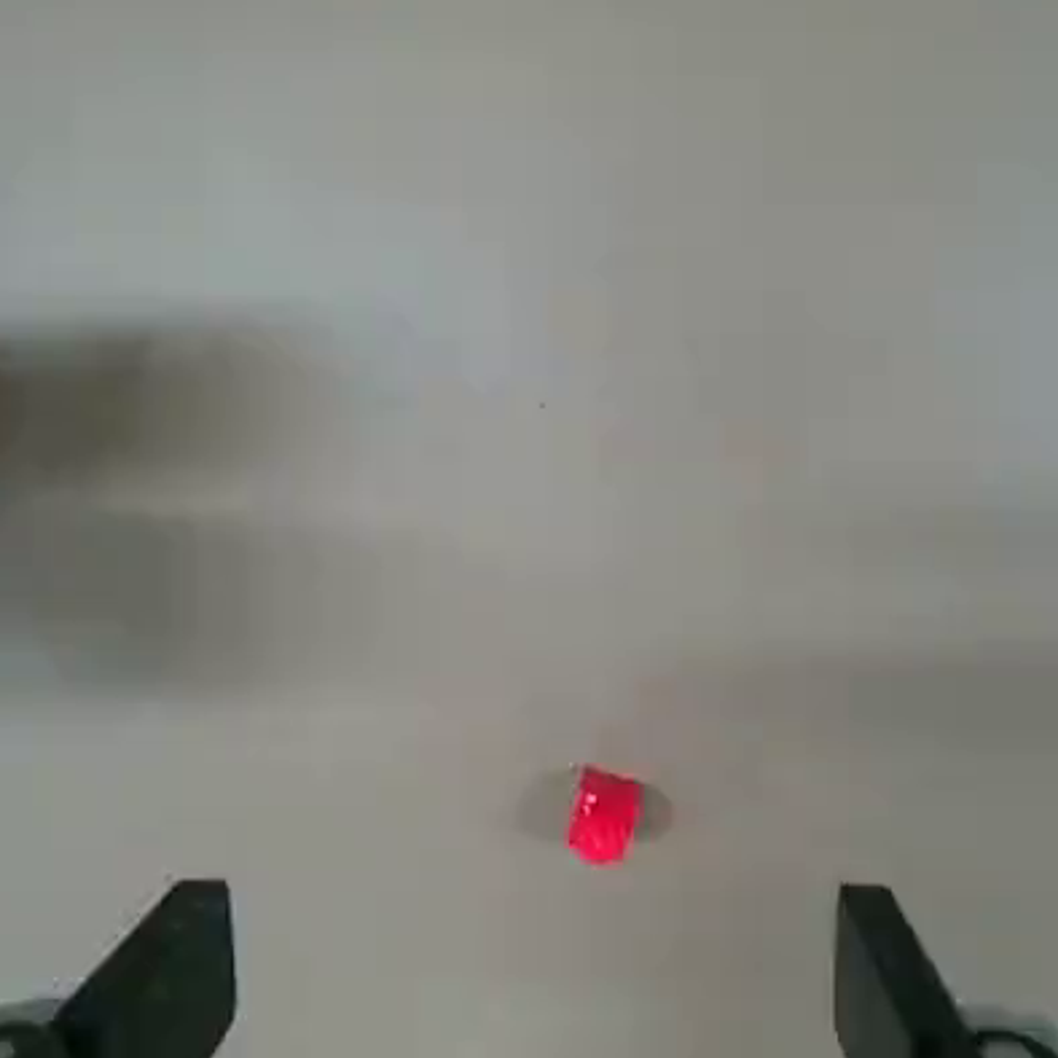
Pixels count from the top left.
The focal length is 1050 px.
<question>Judging by the image, how wide do you think the red block is (cm)?</question>
<answer>4</answer>
<question>Depth to the red block, please. [cm]</question>
<answer>55</answer>
